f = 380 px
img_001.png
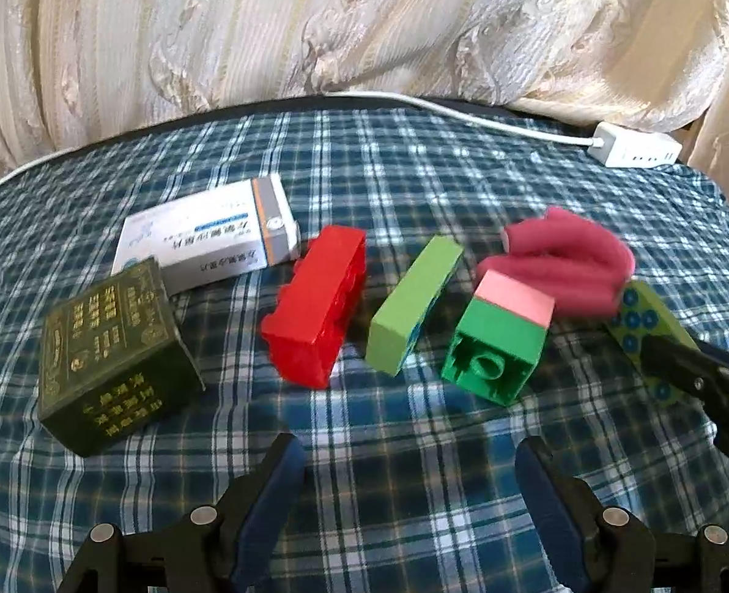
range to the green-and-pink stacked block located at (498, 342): 4.9 inches
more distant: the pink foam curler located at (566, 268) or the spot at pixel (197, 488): the pink foam curler located at (566, 268)
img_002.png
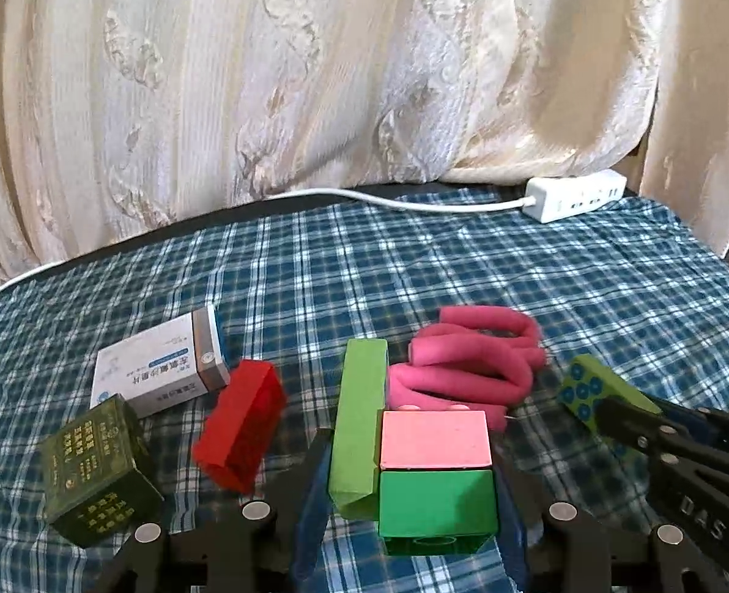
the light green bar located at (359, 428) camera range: 4.2 inches
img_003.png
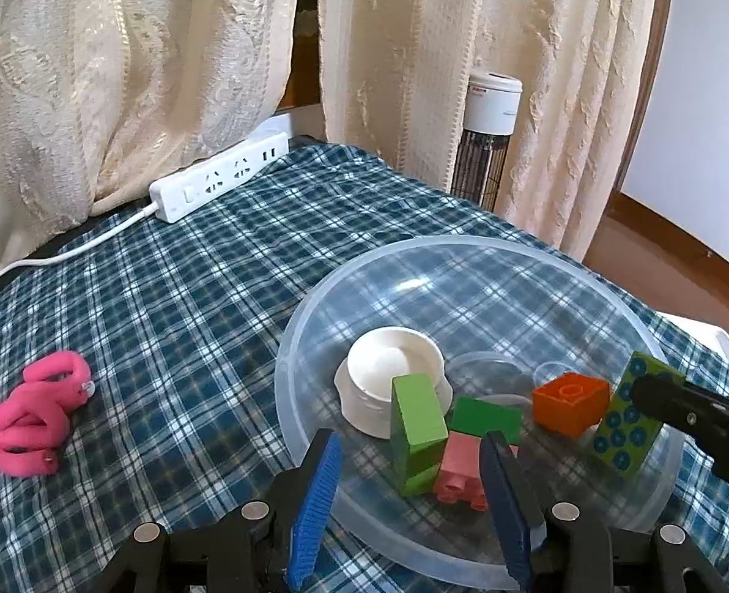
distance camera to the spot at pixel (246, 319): 9.7 inches
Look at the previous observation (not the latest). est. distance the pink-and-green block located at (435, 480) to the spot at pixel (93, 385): 9.0 inches
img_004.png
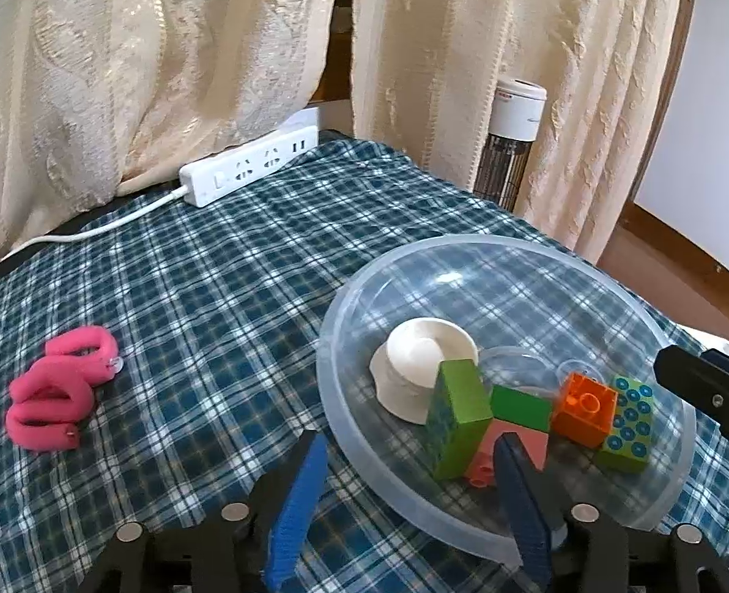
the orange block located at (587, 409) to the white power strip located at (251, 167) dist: 15.8 inches
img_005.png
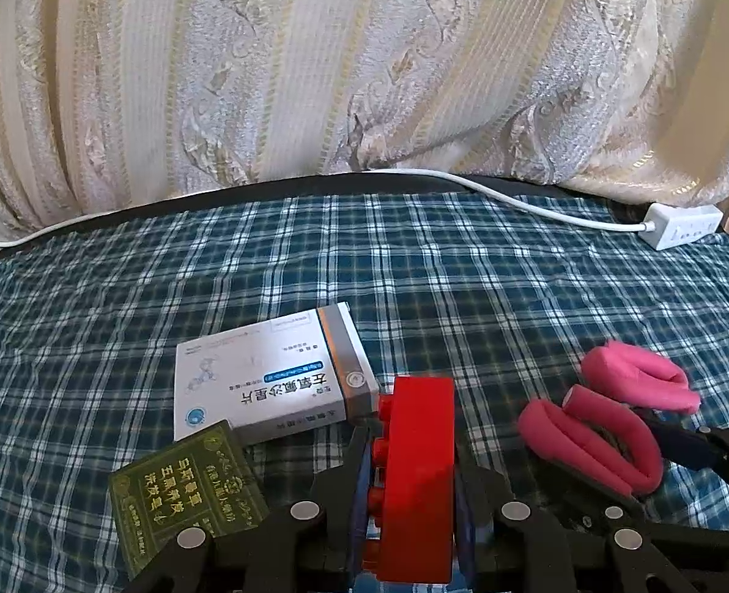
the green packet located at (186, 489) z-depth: 4.7 inches
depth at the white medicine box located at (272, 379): 6.8 inches
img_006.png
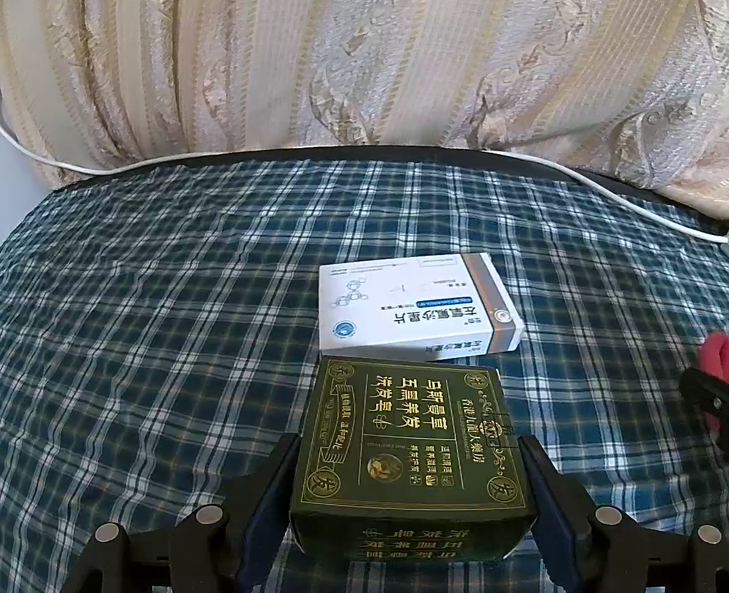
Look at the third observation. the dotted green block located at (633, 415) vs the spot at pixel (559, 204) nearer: the dotted green block located at (633, 415)
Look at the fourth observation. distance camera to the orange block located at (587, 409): 6.9 inches
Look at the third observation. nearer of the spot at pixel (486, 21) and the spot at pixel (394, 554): the spot at pixel (394, 554)
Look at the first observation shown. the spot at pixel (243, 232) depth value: 7.0 inches
